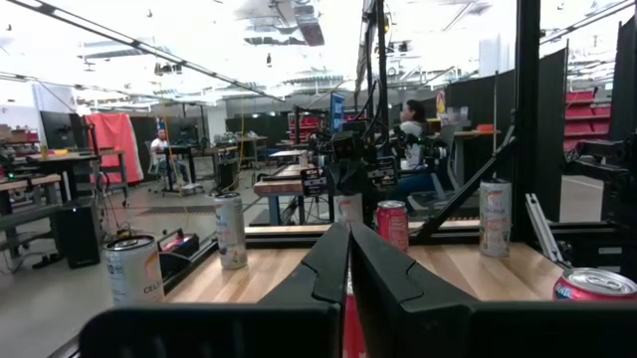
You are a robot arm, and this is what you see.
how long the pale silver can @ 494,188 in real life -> about 15.7 centimetres
